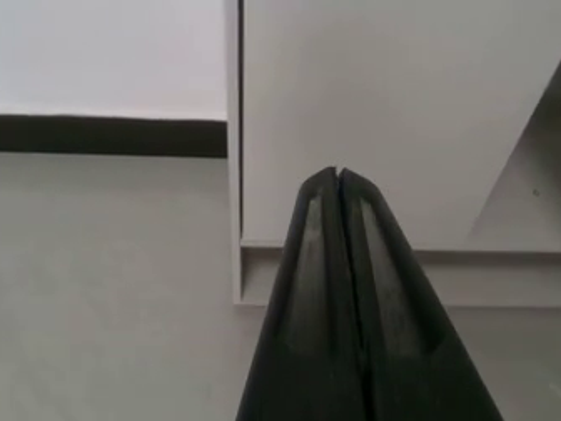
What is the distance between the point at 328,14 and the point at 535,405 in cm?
40.8

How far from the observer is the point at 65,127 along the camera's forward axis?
576mm

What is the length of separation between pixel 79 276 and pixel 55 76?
7.75 inches

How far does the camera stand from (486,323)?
1.759ft

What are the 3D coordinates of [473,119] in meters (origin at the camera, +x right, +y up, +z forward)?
(0.120, 0.057, 0.337)

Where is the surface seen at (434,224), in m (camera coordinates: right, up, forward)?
(0.119, -0.011, 0.421)

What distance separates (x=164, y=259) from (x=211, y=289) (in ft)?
0.187

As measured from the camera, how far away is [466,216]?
0.415m

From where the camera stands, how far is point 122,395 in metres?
0.471

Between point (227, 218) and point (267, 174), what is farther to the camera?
point (227, 218)

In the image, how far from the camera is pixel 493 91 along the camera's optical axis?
12.63 inches

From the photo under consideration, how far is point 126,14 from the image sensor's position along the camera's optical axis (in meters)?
0.491

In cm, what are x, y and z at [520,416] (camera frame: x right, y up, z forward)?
(21.6, -18.6, 48.6)

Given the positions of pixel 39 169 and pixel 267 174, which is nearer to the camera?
pixel 267 174

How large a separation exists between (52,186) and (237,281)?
248 mm

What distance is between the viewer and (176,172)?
598mm

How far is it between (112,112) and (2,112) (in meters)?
0.113

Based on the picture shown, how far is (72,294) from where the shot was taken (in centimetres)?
52.0

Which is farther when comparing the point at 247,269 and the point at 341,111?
the point at 247,269

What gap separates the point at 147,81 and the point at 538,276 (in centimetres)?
44.1

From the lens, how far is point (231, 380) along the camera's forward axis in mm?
485
